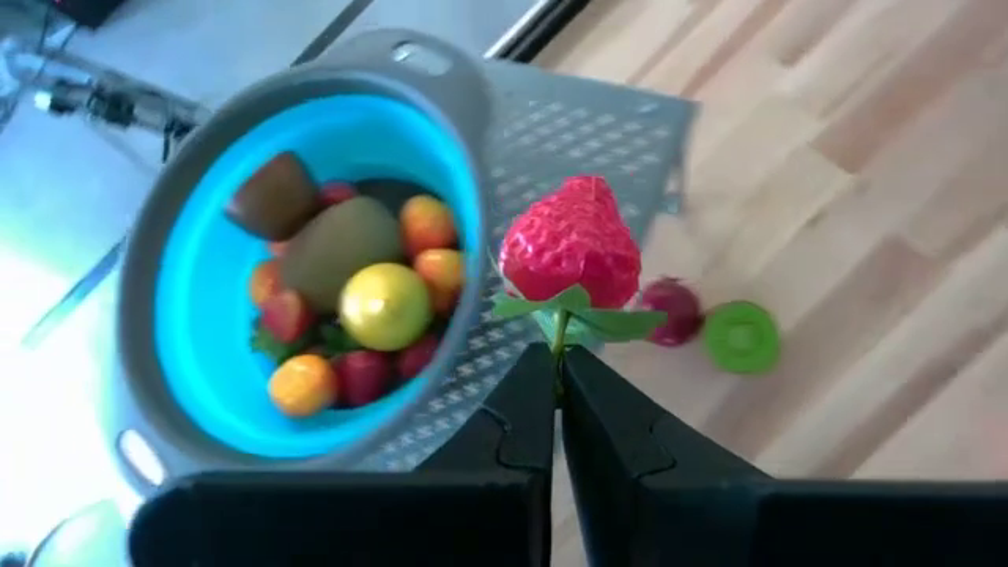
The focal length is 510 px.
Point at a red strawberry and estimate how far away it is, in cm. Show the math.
Position in the image: (569, 246)
Endpoints: (503, 242), (635, 242)
Span in the image = 635 - 503 = 132 px
Real span: about 2.9 cm
Depth = focal length * real span / span in the image = 510 * 2.9 / 132 = 11.2 cm
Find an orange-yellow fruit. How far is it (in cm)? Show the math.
Position in the image: (303, 380)
Endpoints: (271, 399), (333, 372)
Span in the image = sqrt((333 - 271)^2 + (399 - 372)^2) = 68 px
Real span: about 3.2 cm
Depth = focal length * real span / span in the image = 510 * 3.2 / 68 = 24.0 cm
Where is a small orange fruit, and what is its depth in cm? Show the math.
Position in the image: (426, 219)
Endpoints: (419, 195), (432, 248)
Span in the image = sqrt((432 - 419)^2 + (248 - 195)^2) = 55 px
Real span: about 3.0 cm
Depth = focal length * real span / span in the image = 510 * 3.0 / 55 = 27.8 cm
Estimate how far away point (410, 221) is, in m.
0.275
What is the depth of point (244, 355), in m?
0.281
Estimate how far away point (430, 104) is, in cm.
22.8
